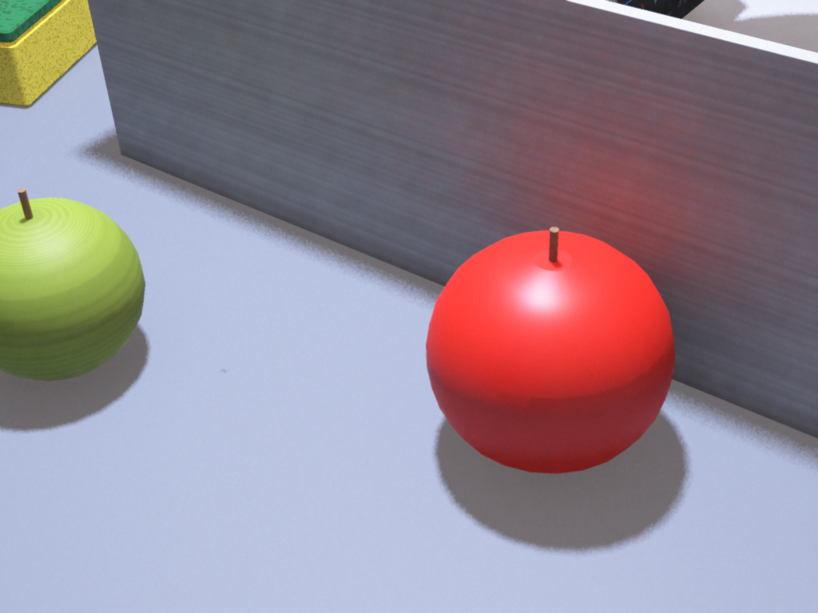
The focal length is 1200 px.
| measured depth of the point at (252, 29) | 0.422 m. |
| the point at (8, 196) range from camera | 0.491 m. |
| the point at (561, 409) depth estimate | 0.318 m. |
| the point at (37, 24) distance from viewpoint | 0.547 m. |
| d(the point at (37, 24), the point at (8, 196)) | 0.101 m. |
| the point at (244, 273) distance from the point at (683, 327) | 0.163 m. |
| the point at (244, 273) distance to camera | 0.443 m. |
| estimated depth of the point at (713, 120) | 0.328 m. |
